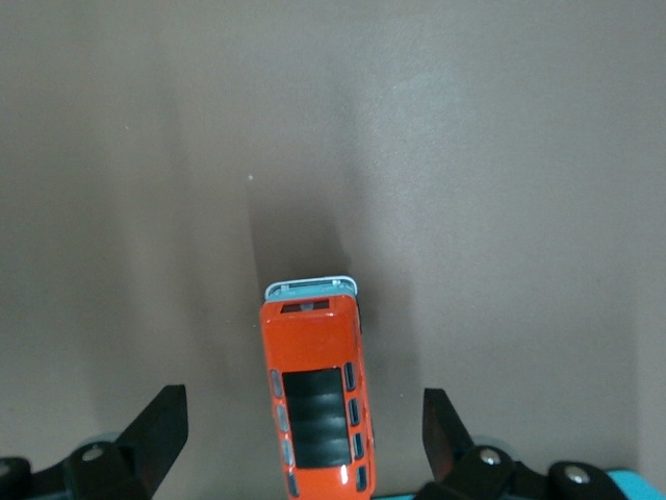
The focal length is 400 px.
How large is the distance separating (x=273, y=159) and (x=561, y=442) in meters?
0.239

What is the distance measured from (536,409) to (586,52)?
201 mm

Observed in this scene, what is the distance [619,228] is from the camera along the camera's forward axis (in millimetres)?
221

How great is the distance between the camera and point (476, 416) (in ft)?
0.788

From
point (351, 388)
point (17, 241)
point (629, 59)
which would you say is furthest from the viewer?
point (17, 241)

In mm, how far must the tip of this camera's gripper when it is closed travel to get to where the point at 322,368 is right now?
16

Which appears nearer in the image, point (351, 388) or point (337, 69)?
point (351, 388)

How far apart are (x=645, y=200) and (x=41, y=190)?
33.6 cm

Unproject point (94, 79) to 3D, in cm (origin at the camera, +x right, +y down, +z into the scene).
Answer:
(-13.0, -9.2, 21.4)

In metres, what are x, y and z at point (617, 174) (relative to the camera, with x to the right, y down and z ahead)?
(0.153, -0.042, 0.217)

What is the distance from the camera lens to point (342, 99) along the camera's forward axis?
214mm

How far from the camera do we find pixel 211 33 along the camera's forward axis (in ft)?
0.688

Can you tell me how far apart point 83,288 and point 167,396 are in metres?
0.134

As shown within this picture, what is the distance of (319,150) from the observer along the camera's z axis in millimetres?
218

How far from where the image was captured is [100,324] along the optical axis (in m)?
0.236

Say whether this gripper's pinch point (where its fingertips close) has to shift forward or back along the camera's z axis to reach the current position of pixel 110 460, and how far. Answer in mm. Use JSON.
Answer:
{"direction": "back", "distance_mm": 60}

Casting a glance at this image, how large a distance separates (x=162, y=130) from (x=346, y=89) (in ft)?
0.334

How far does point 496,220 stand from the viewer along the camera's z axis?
8.74 inches

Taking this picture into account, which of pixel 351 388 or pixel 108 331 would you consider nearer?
pixel 351 388

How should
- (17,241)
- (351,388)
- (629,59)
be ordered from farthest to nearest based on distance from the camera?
1. (17,241)
2. (629,59)
3. (351,388)

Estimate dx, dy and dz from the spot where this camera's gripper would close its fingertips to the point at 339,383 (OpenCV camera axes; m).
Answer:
(0.013, -0.002, 0.013)

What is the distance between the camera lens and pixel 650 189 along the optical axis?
0.713 feet

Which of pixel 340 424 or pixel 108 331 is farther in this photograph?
pixel 108 331

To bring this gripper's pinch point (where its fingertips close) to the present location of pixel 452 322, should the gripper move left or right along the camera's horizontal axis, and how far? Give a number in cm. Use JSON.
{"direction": "right", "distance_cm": 7.8}

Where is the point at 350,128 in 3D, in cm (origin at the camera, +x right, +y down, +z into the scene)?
(0.8, -6.6, 21.6)

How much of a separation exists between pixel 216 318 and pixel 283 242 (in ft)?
0.196

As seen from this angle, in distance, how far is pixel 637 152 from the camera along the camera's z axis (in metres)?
0.215
